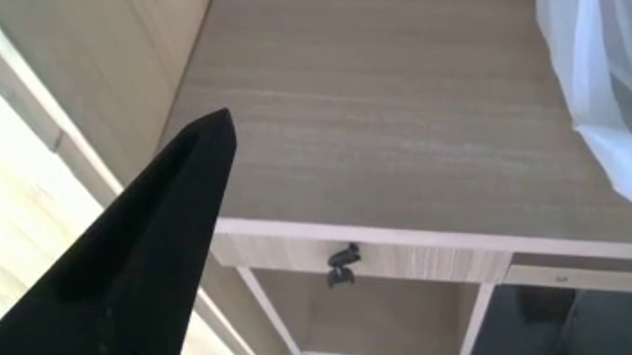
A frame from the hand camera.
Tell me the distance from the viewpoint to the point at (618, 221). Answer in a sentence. The camera sees the point at (618, 221) at a depth of 445 millimeters.
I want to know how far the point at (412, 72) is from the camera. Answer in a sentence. Judging by eye, the point at (412, 72) is 545 millimeters from the camera.
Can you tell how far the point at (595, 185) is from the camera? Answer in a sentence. The camera is separated from the point at (595, 185) by 464 millimeters.
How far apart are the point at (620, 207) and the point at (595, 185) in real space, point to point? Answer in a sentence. distance from the point at (620, 207) to the point at (595, 185) is roughly 26 millimeters
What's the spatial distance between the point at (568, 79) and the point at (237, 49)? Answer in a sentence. Between the point at (568, 79) and the point at (237, 49), the distance is 305 millimeters.
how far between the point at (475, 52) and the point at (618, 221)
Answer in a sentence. The estimated distance from the point at (618, 221) to the point at (475, 52) is 204 millimeters.
